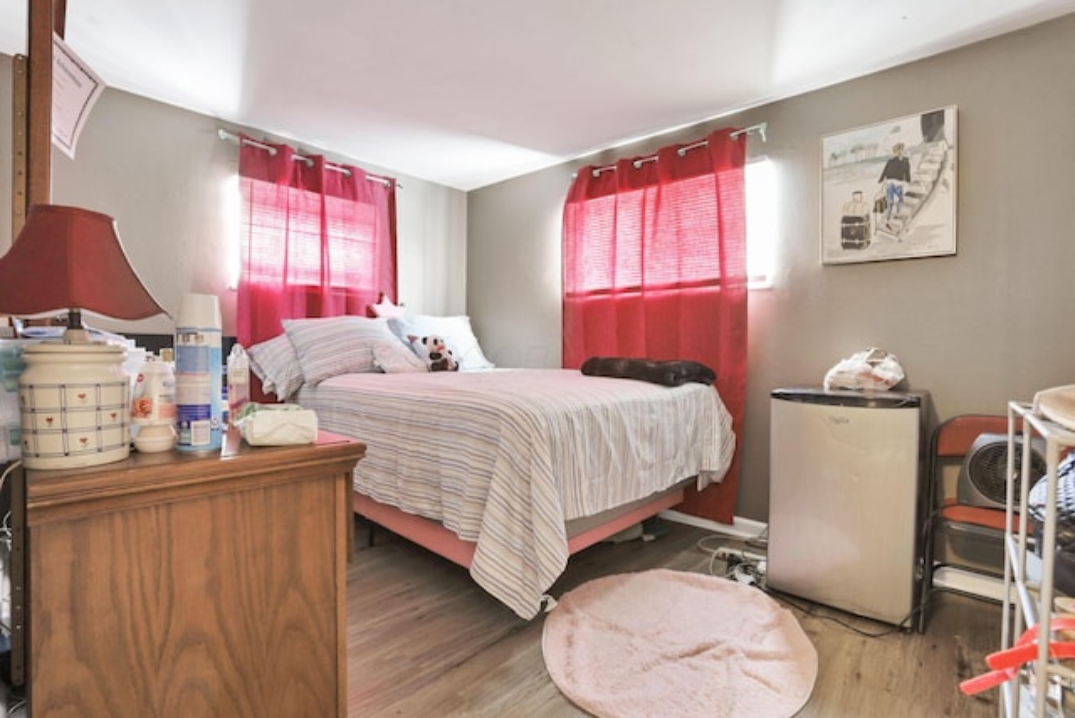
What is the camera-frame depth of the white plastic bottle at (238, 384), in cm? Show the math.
Edges: (236, 342), (236, 422)
Real size across the line of sight ≈ 19.1 cm
Apparent size = 422 - 342 = 80 px
Focal length ≈ 520 px
Depth = focal length * real size / apparent size = 520 * 19.1 / 80 = 124.2 cm
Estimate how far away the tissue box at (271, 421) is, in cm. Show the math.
Edges: (233, 424), (318, 424)
Real size across the line of sight ≈ 14.4 cm
Apparent size = 318 - 233 = 85 px
Depth = focal length * real size / apparent size = 520 * 14.4 / 85 = 88.1 cm
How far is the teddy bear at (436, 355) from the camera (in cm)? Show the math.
Edges: (407, 336), (459, 368)
Real size across the line of sight ≈ 37.6 cm
Apparent size = sqrt((459 - 407)^2 + (368 - 336)^2) = 61 px
Depth = focal length * real size / apparent size = 520 * 37.6 / 61 = 320.5 cm
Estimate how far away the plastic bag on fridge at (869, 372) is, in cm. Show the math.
Edges: (824, 375), (905, 377)
Real size across the line of sight ≈ 34.8 cm
Apparent size = sqrt((905 - 824)^2 + (377 - 375)^2) = 81 px
Depth = focal length * real size / apparent size = 520 * 34.8 / 81 = 223.4 cm
